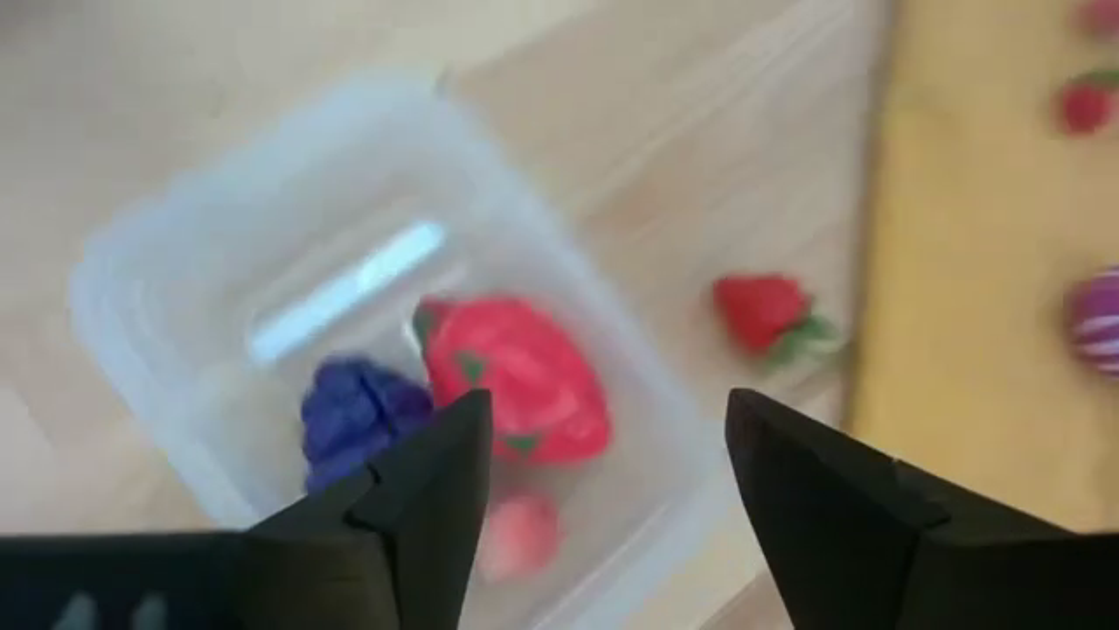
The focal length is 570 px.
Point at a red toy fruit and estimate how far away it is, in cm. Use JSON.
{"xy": [499, 349], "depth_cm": 17.0}
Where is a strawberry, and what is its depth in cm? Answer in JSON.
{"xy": [763, 303], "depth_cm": 21.5}
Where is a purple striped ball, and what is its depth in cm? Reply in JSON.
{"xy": [1093, 298], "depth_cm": 25.1}
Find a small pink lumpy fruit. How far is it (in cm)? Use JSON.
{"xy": [518, 545], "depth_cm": 18.1}
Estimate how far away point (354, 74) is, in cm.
22.5
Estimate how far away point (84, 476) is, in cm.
18.5
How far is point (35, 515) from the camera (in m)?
0.18
